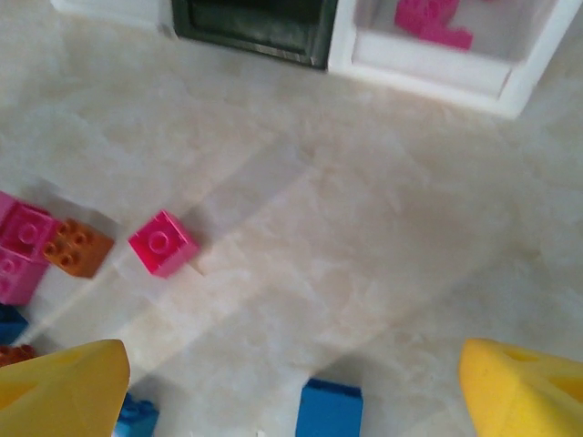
Quick question: if the gripper goes left, does it move toward the pink brick at (415,14)? Answer: no
Does steering the gripper right carry it away from the pink lego at (162,243)? Answer: yes
What vertical direction in the picture is the blue brick at (13,323) from the pink brick at (415,14), up or down? Answer: down
From the camera's view, compared with the blue lego at (331,407), is the pink lego at (162,243) right or left? Answer: left
In the photo, does the blue brick at (13,323) need to be moved right or left to come in line with the stationary gripper? Answer: right
Image-space vertical direction needed to move the pink lego at (162,243) onto the pink brick at (415,14): up or down? Answer: up
In the image, is the pink brick at (415,14) down or up with respect to the blue lego at (331,407)? Answer: up
